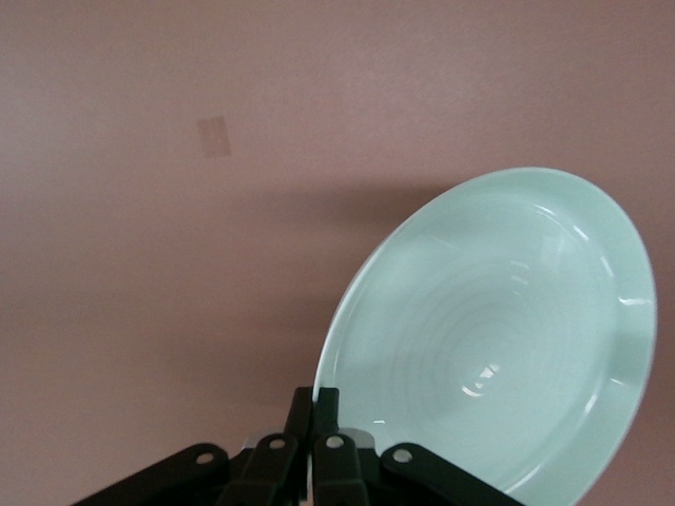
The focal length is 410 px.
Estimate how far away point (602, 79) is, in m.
0.26
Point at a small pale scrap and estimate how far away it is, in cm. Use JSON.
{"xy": [214, 139], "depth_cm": 30.3}
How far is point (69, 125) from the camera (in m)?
0.32
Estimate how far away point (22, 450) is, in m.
0.42
